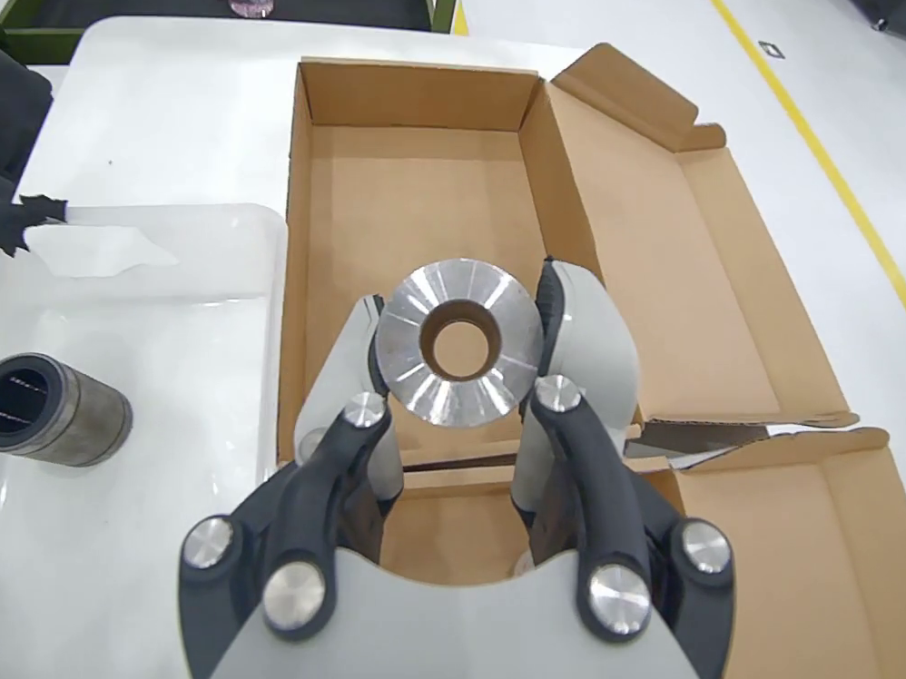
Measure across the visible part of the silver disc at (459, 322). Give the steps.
True span ≈ 4.3 cm
Edges: (459, 259), (459, 427)
Span in the image = 427 − 259 = 168 px
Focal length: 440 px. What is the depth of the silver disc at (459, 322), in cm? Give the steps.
Depth = focal length × true span / span in the image = 440 × 4.3 / 168 = 11.3 cm
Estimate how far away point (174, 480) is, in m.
0.27
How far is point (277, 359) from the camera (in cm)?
22.1
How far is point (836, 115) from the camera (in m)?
1.79
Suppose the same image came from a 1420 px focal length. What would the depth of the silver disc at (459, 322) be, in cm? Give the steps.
Depth = focal length × true span / span in the image = 1420 × 4.3 / 168 = 36.3 cm
